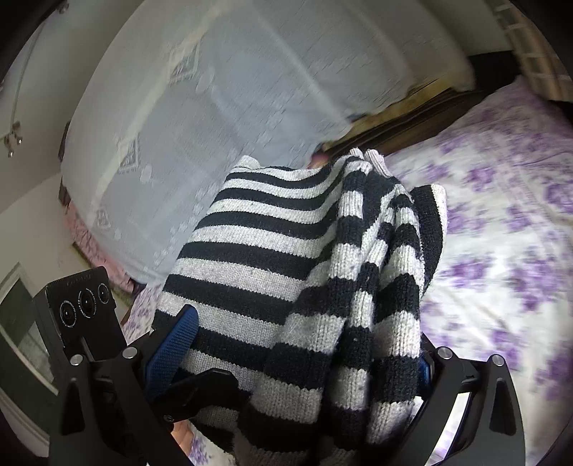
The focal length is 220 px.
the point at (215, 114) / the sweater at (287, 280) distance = 63.7 centimetres
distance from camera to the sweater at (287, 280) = 11.9 centimetres
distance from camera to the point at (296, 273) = 12.1 centimetres
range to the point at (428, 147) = 28.8 centimetres
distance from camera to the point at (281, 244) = 13.2 centimetres
